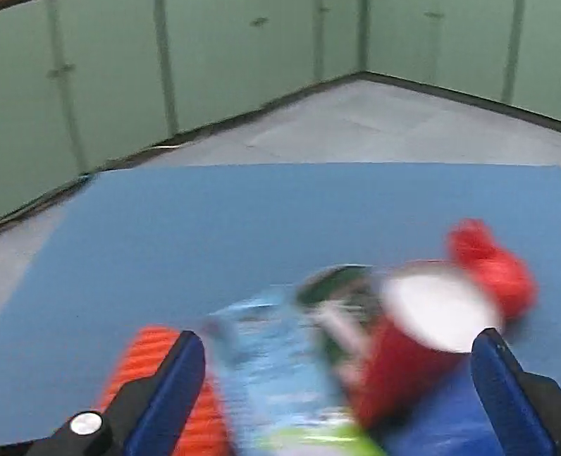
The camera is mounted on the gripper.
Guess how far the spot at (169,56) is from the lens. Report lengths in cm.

156.1 centimeters

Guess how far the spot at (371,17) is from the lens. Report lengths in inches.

89.6 inches

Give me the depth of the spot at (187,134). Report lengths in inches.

71.1 inches

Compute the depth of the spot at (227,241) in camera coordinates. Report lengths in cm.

36.8 centimeters

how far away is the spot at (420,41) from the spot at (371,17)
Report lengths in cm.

34.2 centimeters

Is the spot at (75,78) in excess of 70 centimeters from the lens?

yes

